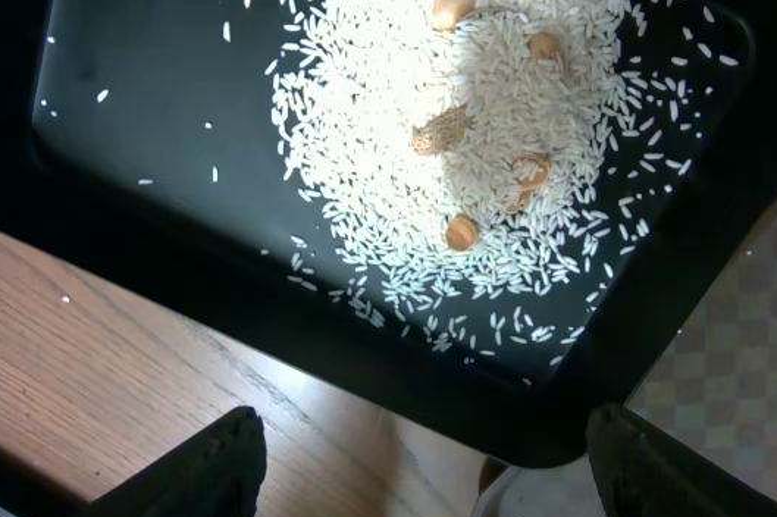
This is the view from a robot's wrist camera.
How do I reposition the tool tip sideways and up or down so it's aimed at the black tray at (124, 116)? left 0.121 meters, up 0.041 meters
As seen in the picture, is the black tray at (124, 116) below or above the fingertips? above
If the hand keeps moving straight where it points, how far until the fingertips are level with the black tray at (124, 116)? ~0.128 meters
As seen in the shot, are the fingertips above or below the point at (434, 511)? above
